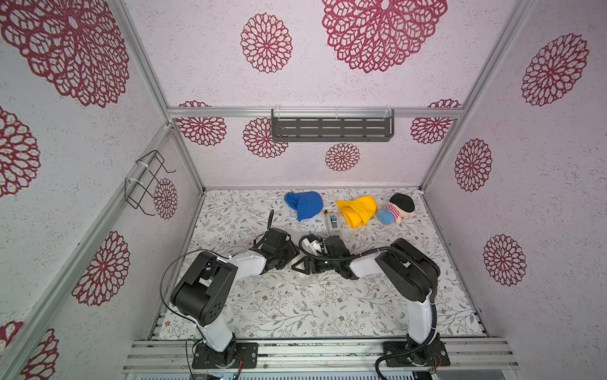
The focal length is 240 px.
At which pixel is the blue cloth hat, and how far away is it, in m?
(307, 204), 1.126 m
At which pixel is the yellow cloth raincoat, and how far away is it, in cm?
(357, 211), 104.0 cm
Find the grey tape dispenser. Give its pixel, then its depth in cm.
(334, 219), 104.5 cm
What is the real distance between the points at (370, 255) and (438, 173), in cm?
76.3
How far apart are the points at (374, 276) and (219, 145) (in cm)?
88.1
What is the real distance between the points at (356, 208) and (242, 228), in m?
0.533
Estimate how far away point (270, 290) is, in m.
0.894
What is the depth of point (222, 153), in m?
1.113
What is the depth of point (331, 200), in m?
1.189
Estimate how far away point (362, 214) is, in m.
1.045
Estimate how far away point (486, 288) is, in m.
0.865
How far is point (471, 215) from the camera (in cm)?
94.8
